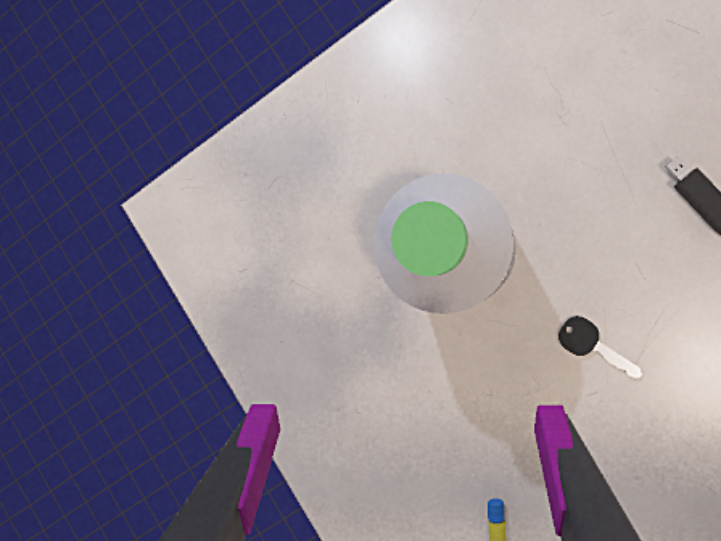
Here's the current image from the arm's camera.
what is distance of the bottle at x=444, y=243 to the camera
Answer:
230mm
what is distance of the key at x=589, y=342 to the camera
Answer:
336mm
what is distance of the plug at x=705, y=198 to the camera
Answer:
311mm
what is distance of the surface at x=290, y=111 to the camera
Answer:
393mm
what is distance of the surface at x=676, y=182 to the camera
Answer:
326mm
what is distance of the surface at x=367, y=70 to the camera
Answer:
378mm
